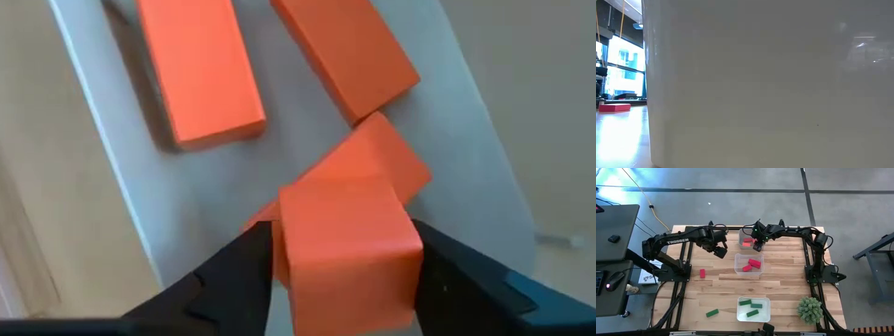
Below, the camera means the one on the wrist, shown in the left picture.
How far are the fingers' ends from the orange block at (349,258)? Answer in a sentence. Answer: Measured from the fingertips, the orange block at (349,258) is 2.3 cm away.
